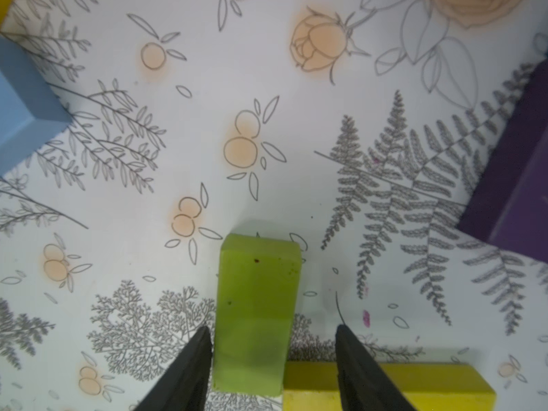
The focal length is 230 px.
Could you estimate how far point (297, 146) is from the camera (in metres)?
0.088

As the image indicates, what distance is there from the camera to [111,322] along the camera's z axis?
0.105 meters

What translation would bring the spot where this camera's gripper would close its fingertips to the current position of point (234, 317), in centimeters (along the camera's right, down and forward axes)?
(-1.4, -1.1, -0.7)

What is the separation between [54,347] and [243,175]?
121mm

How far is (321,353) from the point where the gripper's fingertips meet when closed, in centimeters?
3.2

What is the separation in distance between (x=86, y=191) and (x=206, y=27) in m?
0.075

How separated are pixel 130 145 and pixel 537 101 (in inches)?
5.70

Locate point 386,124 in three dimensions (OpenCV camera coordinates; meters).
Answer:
(0.042, -0.028, 0.087)

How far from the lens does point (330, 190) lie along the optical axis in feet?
0.303

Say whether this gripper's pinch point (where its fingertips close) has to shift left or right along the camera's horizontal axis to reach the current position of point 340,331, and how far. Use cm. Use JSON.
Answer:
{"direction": "right", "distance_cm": 2.7}

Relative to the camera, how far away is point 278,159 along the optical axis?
90 mm

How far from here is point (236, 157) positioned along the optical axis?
0.292ft

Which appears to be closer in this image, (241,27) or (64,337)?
(241,27)

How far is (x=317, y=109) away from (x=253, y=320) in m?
0.078

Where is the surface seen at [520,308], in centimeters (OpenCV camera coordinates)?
(11.0, 4.3, 10.4)

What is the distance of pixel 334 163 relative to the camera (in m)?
0.090

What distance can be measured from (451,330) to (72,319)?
6.87 inches

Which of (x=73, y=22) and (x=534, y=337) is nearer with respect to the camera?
(x=73, y=22)

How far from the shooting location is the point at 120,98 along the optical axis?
0.084 metres

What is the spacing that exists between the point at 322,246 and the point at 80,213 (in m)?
0.101

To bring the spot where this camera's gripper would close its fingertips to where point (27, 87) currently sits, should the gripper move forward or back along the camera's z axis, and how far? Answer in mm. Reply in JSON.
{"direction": "back", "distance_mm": 21}

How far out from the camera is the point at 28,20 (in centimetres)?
7.8

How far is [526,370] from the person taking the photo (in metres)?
0.112

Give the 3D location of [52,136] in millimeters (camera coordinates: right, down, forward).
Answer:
(-83, -24, 85)

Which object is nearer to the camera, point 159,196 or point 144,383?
point 159,196
